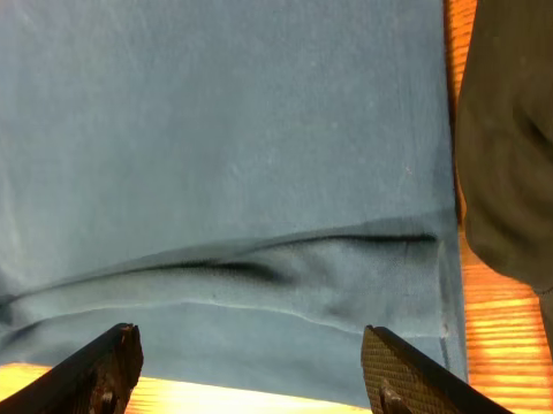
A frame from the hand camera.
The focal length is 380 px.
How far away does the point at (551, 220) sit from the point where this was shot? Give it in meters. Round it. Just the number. 0.17
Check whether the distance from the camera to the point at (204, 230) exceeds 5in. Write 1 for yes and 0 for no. 1
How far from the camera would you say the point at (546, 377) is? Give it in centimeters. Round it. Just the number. 22
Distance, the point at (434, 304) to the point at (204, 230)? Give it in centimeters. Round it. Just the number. 16
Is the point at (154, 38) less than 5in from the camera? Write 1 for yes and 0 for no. 0
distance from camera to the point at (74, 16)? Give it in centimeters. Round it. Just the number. 26
